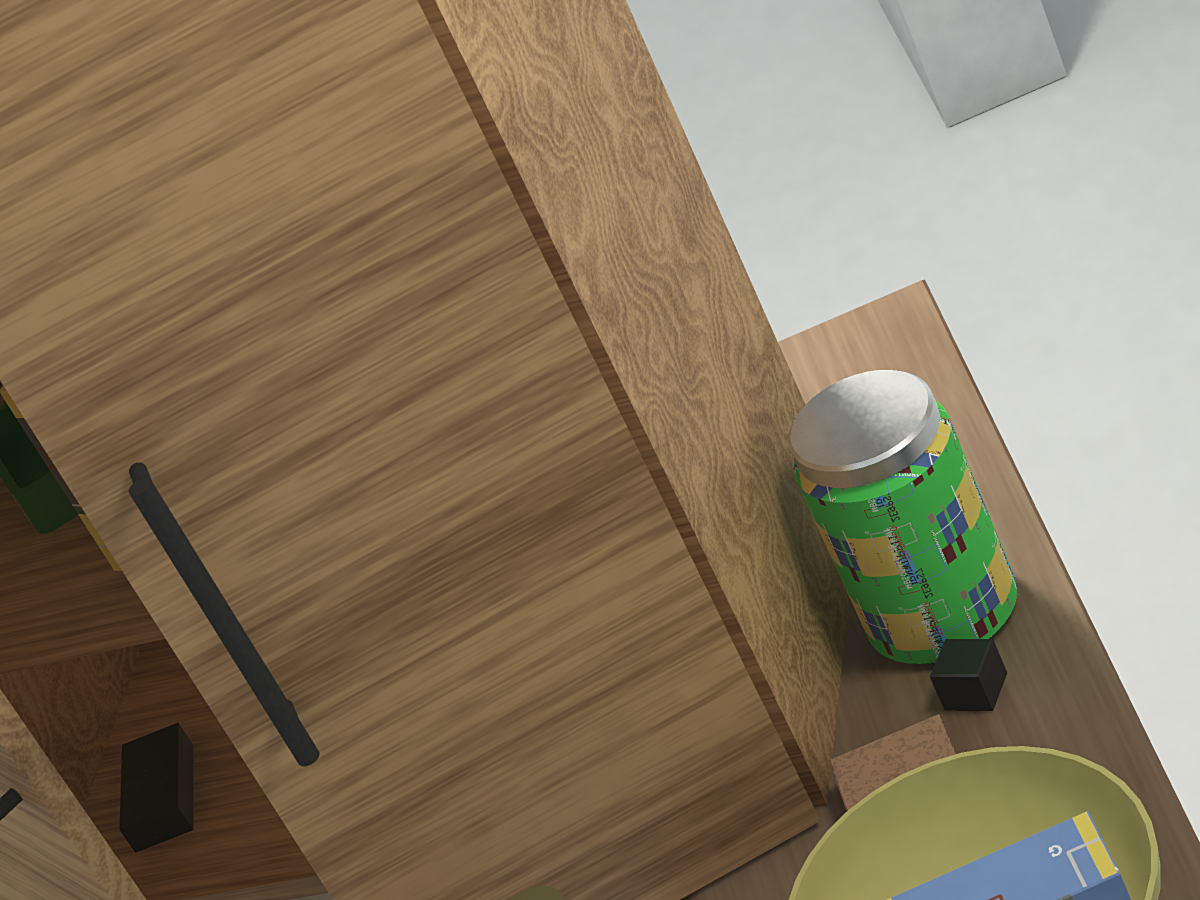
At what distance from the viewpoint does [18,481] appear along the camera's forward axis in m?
1.65

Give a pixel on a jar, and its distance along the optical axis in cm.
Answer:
[901, 514], 150.5 cm

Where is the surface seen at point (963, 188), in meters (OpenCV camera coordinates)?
(0.444, -0.319, 3.653)

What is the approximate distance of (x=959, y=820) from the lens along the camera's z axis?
143.8cm

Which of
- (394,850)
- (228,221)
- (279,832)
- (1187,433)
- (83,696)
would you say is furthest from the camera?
(1187,433)

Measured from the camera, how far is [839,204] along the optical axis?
146.93 inches

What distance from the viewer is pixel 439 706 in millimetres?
1402

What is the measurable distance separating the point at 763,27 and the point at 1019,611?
2.66 m

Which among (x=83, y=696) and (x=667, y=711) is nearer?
(x=667, y=711)

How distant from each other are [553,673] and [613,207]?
0.22 m

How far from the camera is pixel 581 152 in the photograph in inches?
54.21

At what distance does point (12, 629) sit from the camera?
5.061 ft

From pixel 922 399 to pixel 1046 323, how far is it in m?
1.90

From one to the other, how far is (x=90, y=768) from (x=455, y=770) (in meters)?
0.40

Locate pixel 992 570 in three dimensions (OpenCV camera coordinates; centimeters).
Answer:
(20.4, 6.3, 155.2)

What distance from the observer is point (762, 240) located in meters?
3.74

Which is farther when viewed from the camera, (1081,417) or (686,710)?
(1081,417)

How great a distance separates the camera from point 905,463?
149.4 centimetres
